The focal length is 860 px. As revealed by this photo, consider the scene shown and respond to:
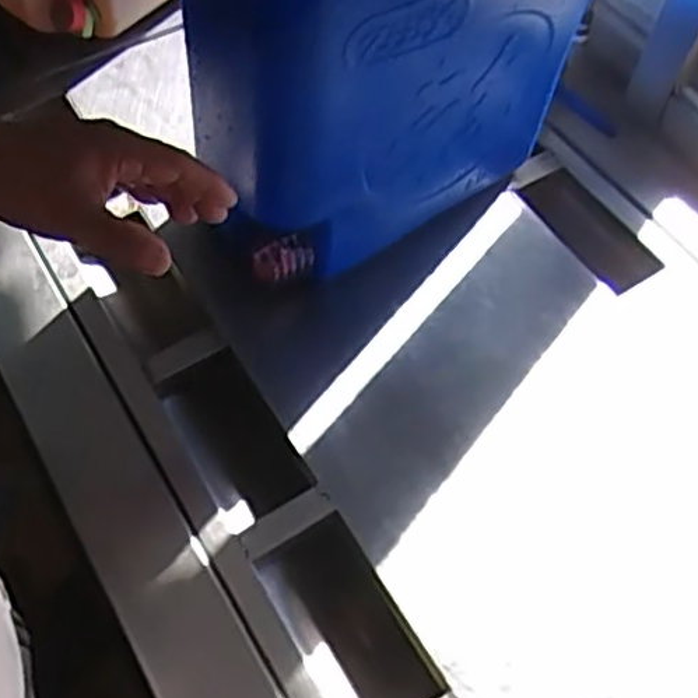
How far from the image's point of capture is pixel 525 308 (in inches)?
32.97

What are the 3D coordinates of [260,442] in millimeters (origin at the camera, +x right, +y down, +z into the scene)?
(-88, 91, 867)

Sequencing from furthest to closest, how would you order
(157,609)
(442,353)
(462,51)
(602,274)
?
1. (602,274)
2. (442,353)
3. (157,609)
4. (462,51)

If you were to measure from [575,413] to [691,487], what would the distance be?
0.119 meters

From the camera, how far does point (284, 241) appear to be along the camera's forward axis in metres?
0.749

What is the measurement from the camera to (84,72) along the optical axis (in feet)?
3.107

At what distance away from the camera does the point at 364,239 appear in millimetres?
789

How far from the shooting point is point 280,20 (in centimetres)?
56.2

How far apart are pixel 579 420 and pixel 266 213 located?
1.178 feet

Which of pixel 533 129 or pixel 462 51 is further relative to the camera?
pixel 533 129

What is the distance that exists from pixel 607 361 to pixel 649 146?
0.285m

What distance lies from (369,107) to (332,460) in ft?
0.962

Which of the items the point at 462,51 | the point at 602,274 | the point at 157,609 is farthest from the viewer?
the point at 602,274

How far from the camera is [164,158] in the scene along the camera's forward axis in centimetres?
47.3

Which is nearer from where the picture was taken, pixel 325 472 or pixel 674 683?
pixel 325 472

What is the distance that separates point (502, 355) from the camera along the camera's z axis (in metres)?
0.799

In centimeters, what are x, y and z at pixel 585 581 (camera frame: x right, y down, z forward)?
(21.8, 21.3, 85.6)

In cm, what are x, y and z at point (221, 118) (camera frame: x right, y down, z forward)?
(-9.7, -17.6, 63.9)

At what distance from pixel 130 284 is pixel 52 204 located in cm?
40.8

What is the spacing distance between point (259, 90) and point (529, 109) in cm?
29.2

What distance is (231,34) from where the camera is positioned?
0.591 metres

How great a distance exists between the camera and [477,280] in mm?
841

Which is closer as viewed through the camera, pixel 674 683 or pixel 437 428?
pixel 437 428
